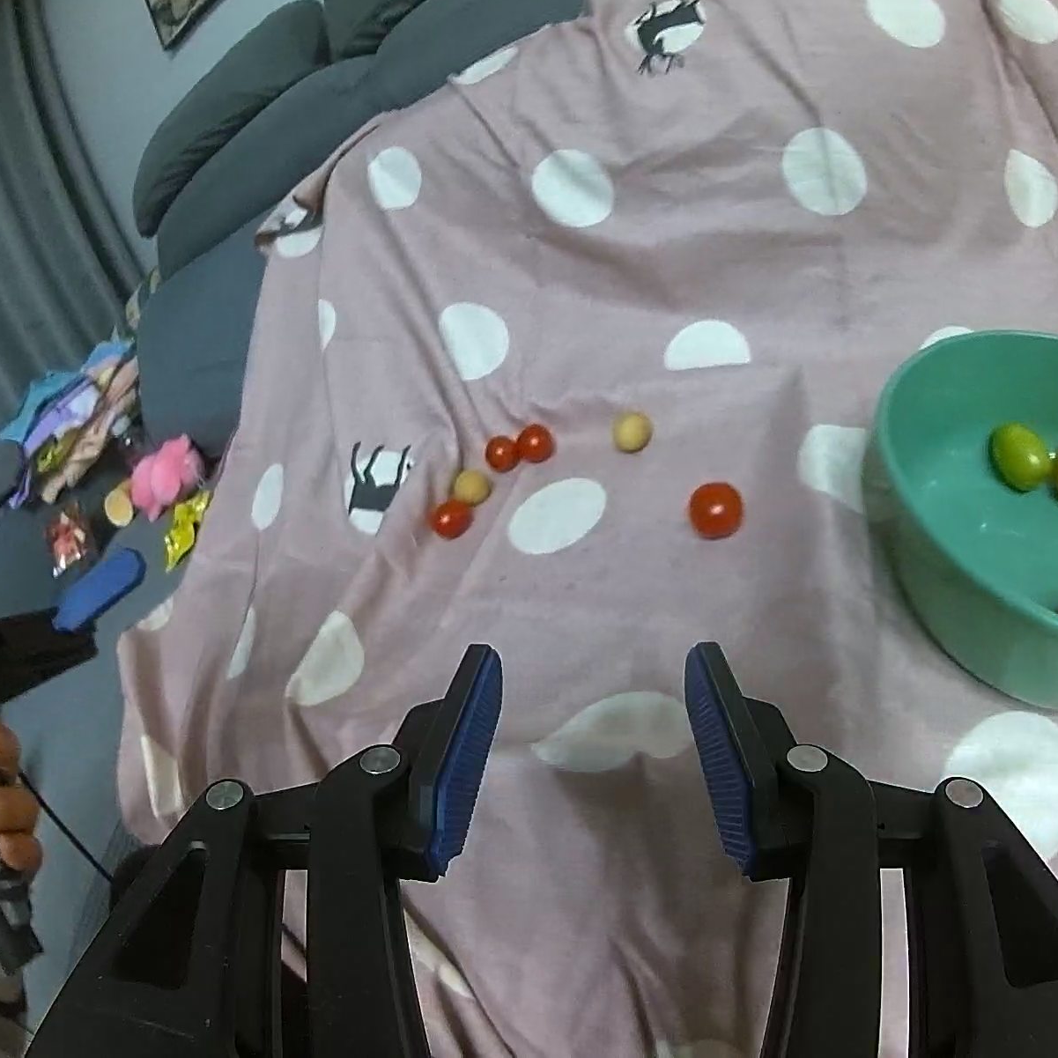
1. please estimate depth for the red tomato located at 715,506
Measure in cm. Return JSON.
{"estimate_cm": 28.6}
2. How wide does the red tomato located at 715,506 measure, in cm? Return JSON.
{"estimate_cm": 2.9}
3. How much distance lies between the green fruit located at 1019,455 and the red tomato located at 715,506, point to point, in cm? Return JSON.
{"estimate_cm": 18.0}
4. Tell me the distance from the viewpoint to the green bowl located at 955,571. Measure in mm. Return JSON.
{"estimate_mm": 151}
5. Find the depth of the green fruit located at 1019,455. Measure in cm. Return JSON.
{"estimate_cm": 23.1}
